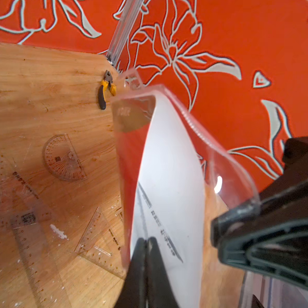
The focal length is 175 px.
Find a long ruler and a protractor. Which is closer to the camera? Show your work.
Long ruler: pixel (36, 266), depth: about 21.4 cm
Protractor: pixel (63, 158), depth: about 31.4 cm
Comparison: 21.4 < 31.4
Closer to the camera: long ruler
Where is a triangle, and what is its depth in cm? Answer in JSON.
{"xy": [12, 190], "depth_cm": 24.6}
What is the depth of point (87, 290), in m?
0.226
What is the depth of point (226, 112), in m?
0.498
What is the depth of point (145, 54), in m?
0.602
